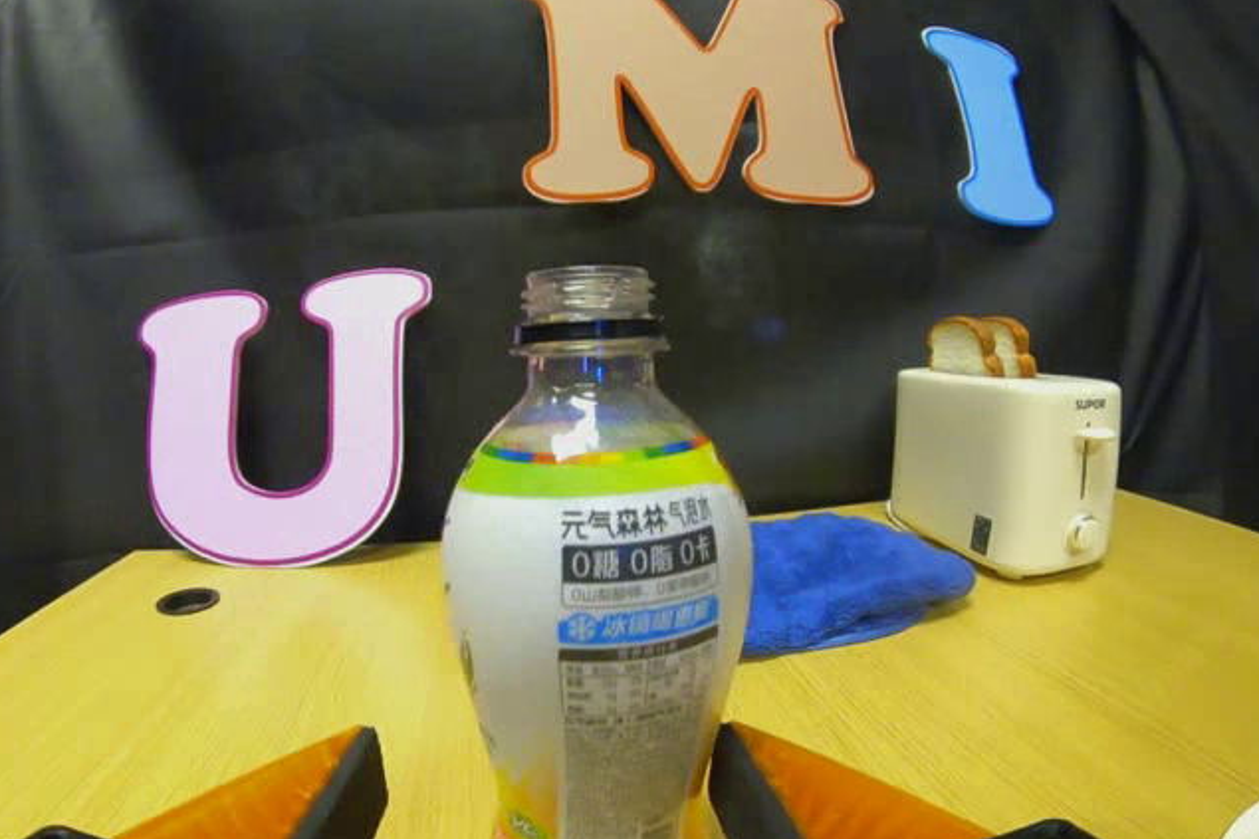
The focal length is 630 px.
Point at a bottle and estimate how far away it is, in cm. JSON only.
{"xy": [593, 538], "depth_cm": 9.6}
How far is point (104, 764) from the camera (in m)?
0.22
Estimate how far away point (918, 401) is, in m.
0.48
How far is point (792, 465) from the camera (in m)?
0.58
